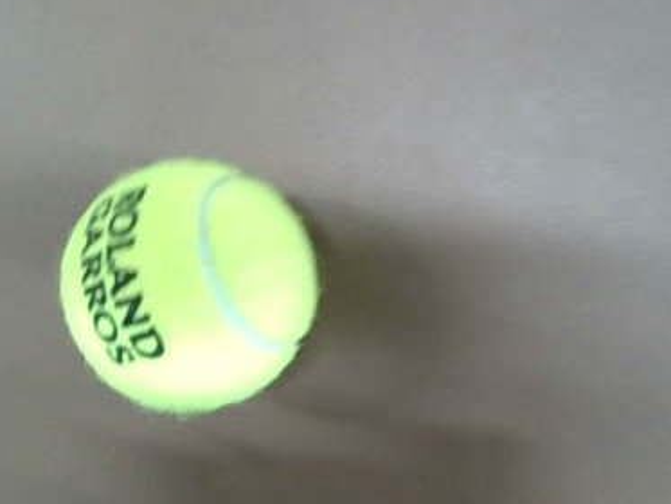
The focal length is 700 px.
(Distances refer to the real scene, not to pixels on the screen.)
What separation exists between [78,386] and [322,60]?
13.4cm

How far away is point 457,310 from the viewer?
8.43 inches

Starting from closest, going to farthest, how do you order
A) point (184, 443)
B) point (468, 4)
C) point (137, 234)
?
1. point (137, 234)
2. point (468, 4)
3. point (184, 443)

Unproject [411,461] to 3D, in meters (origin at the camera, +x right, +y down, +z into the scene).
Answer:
(0.024, 0.067, 0.219)

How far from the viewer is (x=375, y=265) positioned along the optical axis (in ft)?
0.713

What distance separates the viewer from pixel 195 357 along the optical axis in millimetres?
162

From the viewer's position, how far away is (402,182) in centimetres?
21.4

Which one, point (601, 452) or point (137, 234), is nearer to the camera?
point (137, 234)

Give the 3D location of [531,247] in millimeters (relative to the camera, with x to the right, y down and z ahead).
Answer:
(60, -1, 210)

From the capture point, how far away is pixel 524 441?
0.700 feet

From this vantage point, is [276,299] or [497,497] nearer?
[276,299]

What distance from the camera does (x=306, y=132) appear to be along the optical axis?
218mm

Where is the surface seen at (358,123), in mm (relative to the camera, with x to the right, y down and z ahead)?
(7, -39, 216)

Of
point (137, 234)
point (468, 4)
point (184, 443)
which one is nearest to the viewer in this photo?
point (137, 234)

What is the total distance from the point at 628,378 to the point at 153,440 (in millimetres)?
155

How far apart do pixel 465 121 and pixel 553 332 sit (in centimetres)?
6.9

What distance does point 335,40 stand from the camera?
215 mm

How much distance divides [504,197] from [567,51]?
0.151 ft

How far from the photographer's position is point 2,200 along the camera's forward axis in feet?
0.775

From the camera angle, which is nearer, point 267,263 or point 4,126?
point 267,263

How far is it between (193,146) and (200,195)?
60mm

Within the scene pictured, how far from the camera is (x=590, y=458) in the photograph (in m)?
0.210

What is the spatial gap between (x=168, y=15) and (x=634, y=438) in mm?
196
